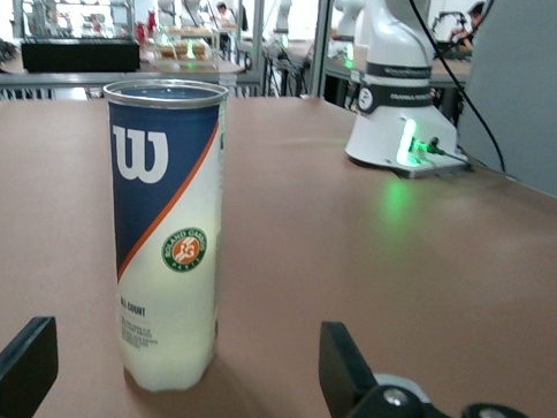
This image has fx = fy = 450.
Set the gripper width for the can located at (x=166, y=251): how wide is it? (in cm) 6.6 cm
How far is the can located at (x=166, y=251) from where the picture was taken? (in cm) 27.1 cm
